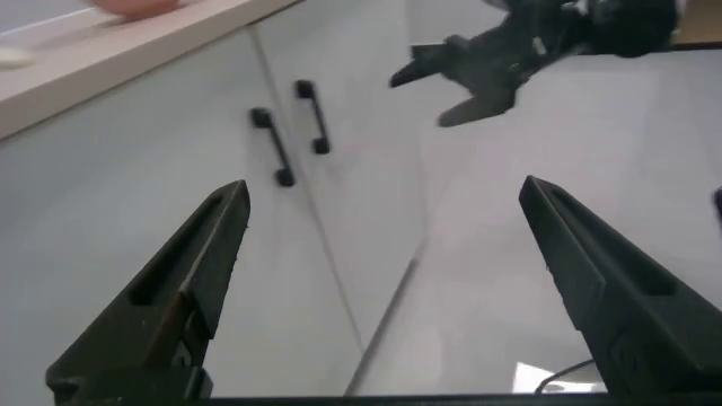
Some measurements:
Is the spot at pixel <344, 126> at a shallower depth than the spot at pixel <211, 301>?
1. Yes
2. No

2

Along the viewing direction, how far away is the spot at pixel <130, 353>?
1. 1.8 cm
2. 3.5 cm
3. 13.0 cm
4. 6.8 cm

4

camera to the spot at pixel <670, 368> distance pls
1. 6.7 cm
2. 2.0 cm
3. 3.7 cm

1

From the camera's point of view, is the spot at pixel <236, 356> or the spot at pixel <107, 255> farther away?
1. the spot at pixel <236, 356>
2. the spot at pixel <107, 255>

1

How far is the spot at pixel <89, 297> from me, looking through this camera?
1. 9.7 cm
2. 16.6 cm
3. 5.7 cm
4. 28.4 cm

4

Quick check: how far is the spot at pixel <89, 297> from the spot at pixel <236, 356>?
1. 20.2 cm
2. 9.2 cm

1

